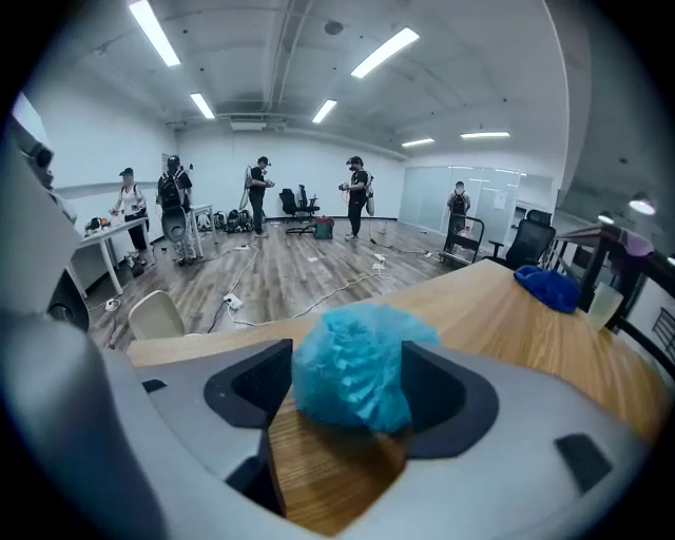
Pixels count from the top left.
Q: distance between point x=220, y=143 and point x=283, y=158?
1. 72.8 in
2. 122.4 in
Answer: 1
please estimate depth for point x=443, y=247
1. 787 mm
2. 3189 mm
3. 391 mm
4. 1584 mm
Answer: 2
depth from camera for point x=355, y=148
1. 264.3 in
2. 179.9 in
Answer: 2
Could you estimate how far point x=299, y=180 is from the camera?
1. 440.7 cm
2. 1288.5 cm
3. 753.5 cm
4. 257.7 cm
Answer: 1
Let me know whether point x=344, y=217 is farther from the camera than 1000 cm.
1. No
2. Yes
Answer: 1
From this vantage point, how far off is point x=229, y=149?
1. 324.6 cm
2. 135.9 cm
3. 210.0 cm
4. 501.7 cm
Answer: 1
